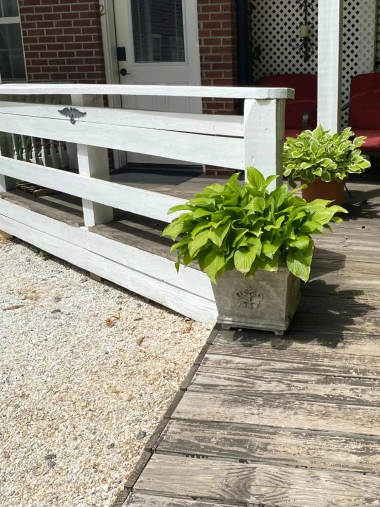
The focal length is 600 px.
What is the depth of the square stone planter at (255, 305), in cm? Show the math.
Edge pixels: (213, 294), (300, 294)
True size: about 36.4 cm
Size in pixels = 300 - 213 = 87 px
Depth = focal length * true size / size in pixels = 600 * 36.4 / 87 = 251.0 cm
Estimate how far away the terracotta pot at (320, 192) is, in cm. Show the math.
Edge pixels: (301, 189), (344, 193)
True size: about 27.5 cm
Size in pixels = sqrt((344 - 301)^2 + (193 - 189)^2) = 43 px
Depth = focal length * true size / size in pixels = 600 * 27.5 / 43 = 383.7 cm
